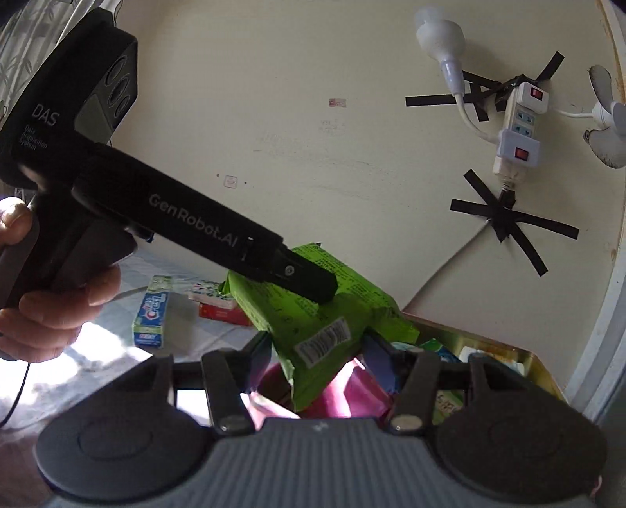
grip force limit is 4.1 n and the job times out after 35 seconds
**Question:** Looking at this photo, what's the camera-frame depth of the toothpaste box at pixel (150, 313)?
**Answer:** 34.5 centimetres

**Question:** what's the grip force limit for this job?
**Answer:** 4.1 n

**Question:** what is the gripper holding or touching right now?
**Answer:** it's gripping a bright green packet with a barcode on it.

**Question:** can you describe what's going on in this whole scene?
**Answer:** a hand-held gripper is being used on a bright green packet above a container of assorted items, with a person's hand visible on the left. some small boxes lie on a light-coloured covered surface, and behind them is a pale wall. a power strip with a bulb and a small fan plugged in is fixed to the wall with black tape.

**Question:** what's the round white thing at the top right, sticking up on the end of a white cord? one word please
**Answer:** bulb

